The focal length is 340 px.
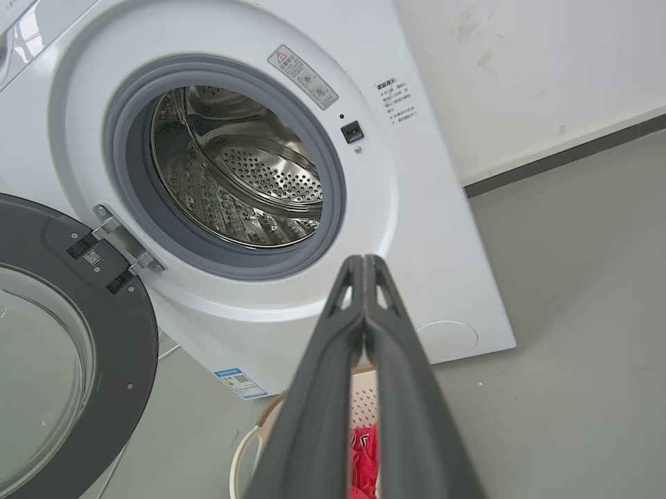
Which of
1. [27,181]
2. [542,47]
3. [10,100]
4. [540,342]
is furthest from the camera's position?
[542,47]

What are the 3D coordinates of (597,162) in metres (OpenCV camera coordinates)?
(0.729, -0.241, 0.883)

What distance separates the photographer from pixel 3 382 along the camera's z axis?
45.6cm

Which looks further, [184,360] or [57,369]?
[184,360]

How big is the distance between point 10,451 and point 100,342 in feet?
0.554

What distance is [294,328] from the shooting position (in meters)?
0.630

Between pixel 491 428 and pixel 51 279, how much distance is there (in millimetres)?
695

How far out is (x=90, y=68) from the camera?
1.390 ft

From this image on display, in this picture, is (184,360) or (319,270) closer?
(319,270)

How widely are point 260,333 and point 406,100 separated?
1.581ft

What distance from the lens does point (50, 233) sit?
0.494m

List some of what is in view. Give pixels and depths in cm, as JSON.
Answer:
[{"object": "warning sticker", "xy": [301, 67], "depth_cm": 38.4}, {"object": "small black socket", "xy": [351, 132], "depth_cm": 41.9}, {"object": "white wall", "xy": [540, 69], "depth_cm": 82.3}]

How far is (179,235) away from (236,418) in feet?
1.658

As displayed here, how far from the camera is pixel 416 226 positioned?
18.15 inches

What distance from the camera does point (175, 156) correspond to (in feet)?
2.620

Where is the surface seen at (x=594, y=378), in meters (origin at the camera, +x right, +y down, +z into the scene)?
(0.417, 0.208, 0.513)

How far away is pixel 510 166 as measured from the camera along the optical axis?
96.4cm

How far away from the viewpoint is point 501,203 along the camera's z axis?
0.962 meters
